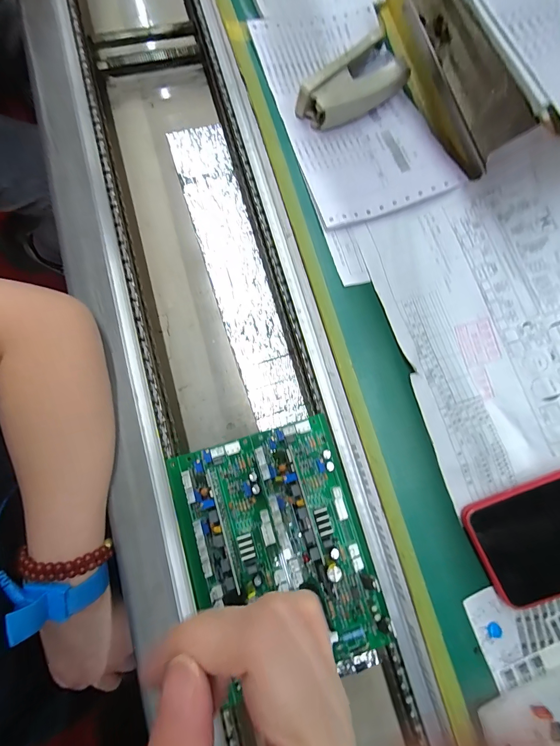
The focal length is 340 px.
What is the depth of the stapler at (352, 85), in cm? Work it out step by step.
Opposite edges: (300, 120), (392, 53)
Physical span ≈ 10.9 cm
Apparent span = √((392 − 300)² + (120 − 53)²) = 114 px
Depth = focal length × physical span ÷ apparent span = 340 × 10.9 ÷ 114 = 32.5 cm
